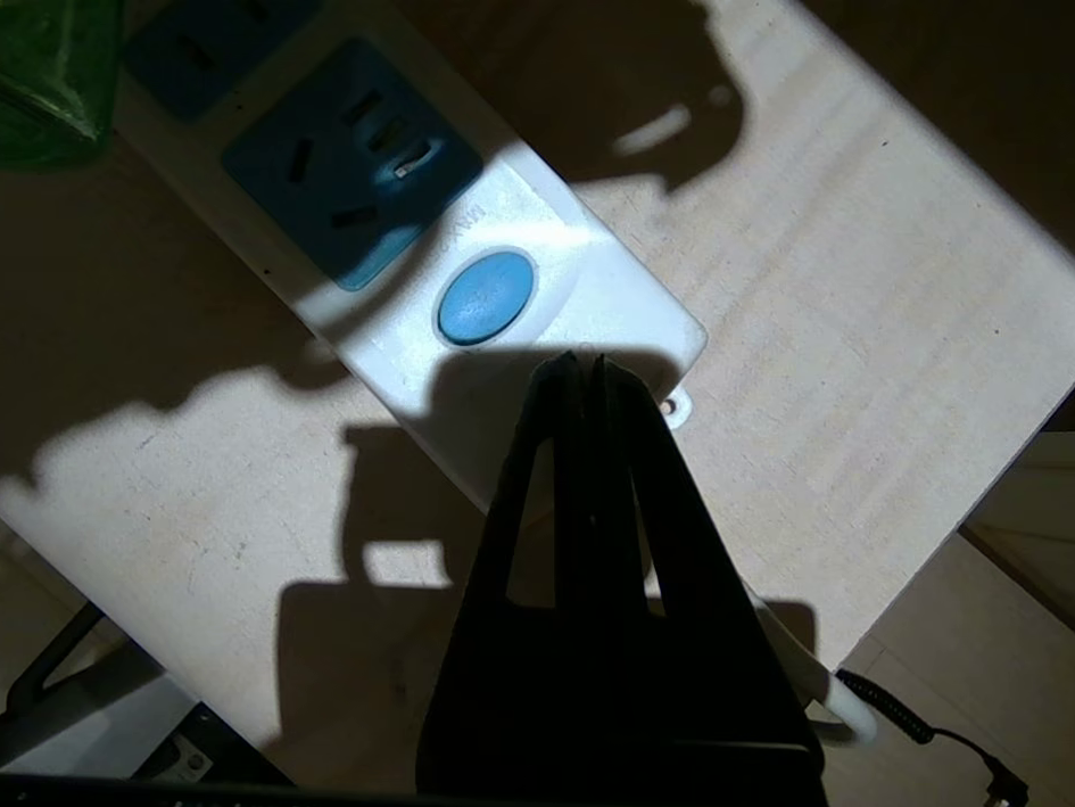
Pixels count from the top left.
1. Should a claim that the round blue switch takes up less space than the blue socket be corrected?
no
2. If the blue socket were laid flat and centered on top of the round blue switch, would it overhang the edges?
yes
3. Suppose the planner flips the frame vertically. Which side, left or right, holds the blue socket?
left
